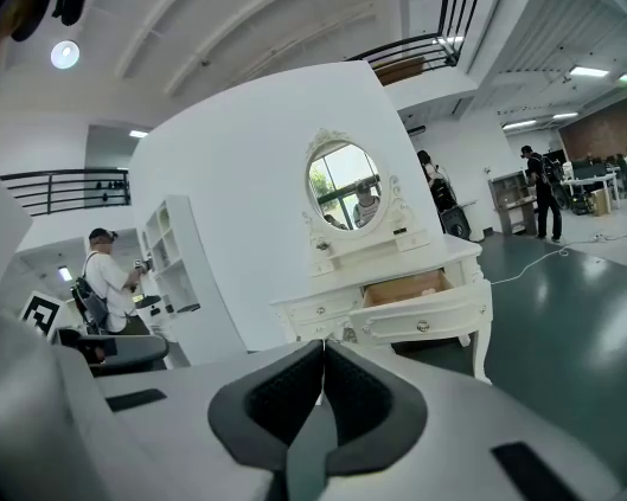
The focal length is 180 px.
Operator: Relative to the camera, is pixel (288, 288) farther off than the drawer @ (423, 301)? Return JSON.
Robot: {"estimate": true}
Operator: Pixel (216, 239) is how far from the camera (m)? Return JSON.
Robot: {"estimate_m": 1.546}
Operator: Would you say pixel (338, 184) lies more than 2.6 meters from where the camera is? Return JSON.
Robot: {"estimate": false}
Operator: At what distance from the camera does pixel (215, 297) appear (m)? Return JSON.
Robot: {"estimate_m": 1.630}
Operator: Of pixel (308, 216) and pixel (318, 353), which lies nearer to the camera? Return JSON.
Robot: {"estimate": "pixel (318, 353)"}
